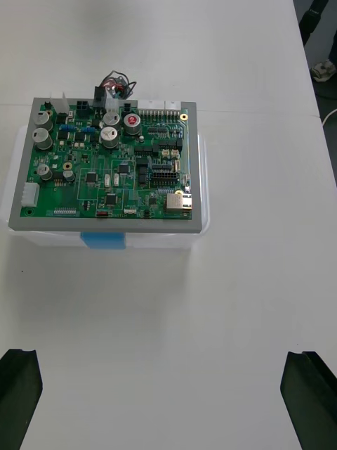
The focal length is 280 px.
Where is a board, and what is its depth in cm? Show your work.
Pixel: (145, 174)
Endpoints: (30, 159), (190, 162)
Apparent size = √((190 − 30)² + (162 − 159)²) = 160 px
Physical size ≈ 17.0 cm
Distance = focal length × physical size ÷ apparent size = 280 × 17.0 ÷ 160 = 29.8 cm
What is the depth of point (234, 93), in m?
0.521
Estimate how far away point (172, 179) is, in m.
0.285
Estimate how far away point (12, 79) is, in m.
0.514
